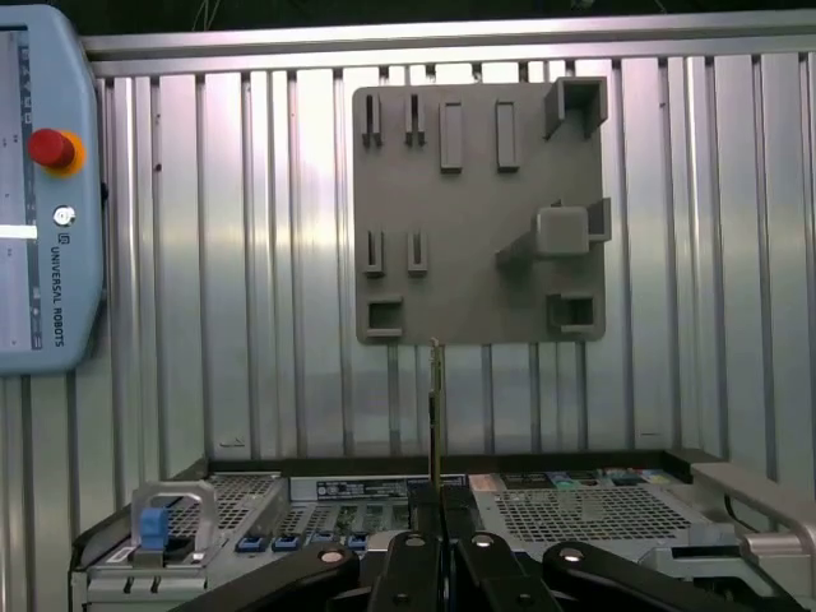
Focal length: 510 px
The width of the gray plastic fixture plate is 20.0 cm.
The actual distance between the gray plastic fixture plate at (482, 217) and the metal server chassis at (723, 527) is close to 27.0 cm.
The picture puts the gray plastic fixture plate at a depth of 42.1 cm.
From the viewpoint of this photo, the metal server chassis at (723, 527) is 27.5 cm away.
